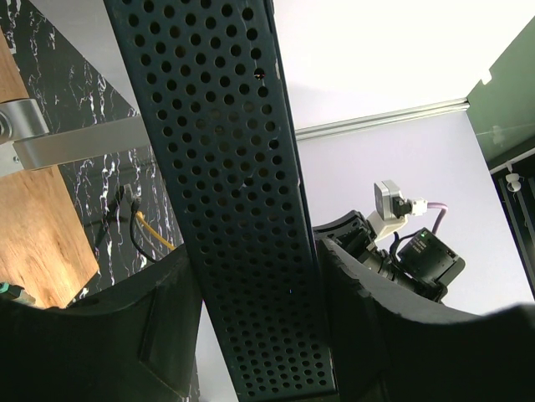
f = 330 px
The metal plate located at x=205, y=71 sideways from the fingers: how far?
left by 16 millimeters
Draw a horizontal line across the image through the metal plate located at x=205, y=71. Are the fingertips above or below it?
below
